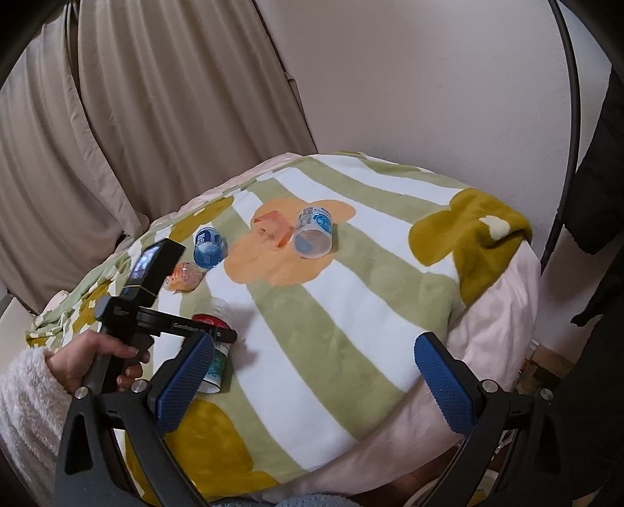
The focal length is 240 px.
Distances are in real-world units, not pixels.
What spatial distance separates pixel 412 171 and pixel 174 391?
0.593 m

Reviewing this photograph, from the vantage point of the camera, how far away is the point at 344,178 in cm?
56.3

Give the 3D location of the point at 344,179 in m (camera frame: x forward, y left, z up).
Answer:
(0.562, -0.078, 0.199)

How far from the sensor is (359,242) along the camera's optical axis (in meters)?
0.391

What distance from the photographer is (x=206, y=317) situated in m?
0.295

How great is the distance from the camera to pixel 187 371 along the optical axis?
80mm

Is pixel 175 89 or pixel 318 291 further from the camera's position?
pixel 175 89

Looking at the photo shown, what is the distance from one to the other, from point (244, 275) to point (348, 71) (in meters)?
0.768

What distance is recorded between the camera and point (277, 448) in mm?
207

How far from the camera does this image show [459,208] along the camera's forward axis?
13.68 inches

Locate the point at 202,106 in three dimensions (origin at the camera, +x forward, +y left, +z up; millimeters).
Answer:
(876, 522, 736)

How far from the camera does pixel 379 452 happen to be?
226mm

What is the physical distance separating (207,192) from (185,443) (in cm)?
102.3

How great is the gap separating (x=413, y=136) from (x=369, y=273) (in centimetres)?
55.0

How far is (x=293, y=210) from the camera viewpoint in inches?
20.68

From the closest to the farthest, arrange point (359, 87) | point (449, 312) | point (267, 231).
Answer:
point (449, 312)
point (267, 231)
point (359, 87)

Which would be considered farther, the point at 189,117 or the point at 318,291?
the point at 189,117

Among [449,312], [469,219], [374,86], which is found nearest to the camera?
[449,312]

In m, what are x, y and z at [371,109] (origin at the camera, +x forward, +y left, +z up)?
(0.697, -0.205, 0.527)

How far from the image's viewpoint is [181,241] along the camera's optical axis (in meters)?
0.617

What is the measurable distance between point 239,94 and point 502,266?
1.238 m

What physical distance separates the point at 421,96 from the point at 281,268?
1.976 ft

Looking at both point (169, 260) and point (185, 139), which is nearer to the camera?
point (169, 260)
